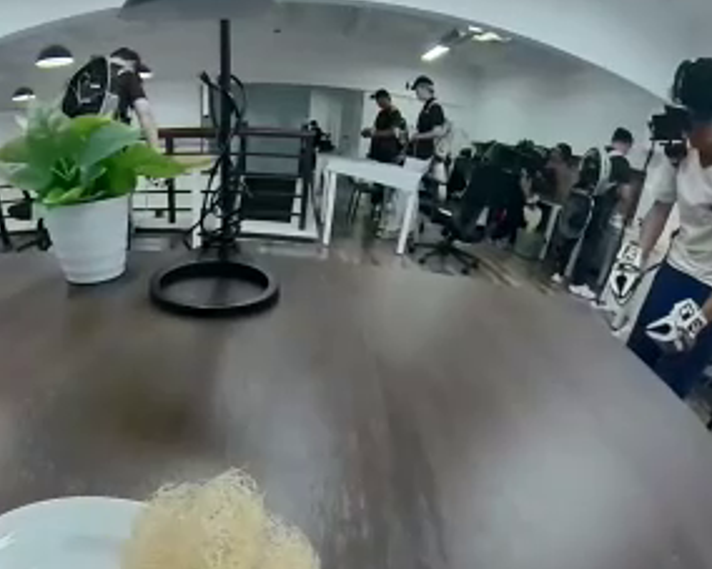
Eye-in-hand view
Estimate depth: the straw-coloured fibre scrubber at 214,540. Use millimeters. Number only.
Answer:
83
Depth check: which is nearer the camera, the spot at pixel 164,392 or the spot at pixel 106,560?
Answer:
spot at pixel 106,560
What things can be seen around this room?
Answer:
There is a potted plant, a black stand with a ring-shaped base, a dish, a fibrous bundle, tables, an office chair, hanging lamps and several people.
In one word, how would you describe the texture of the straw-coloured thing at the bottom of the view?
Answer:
Fibrous
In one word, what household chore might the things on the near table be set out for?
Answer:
Dishwashing
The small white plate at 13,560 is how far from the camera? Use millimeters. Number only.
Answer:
79
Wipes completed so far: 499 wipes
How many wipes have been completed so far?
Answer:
So far, 499 wipes have been completed.
